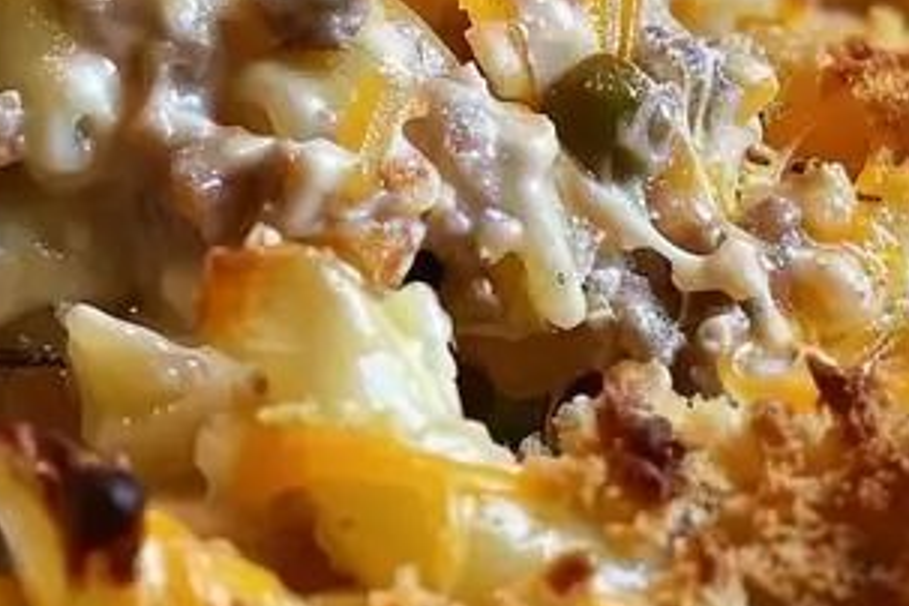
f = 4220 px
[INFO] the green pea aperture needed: 0.010 meters
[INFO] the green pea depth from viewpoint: 0.337 meters
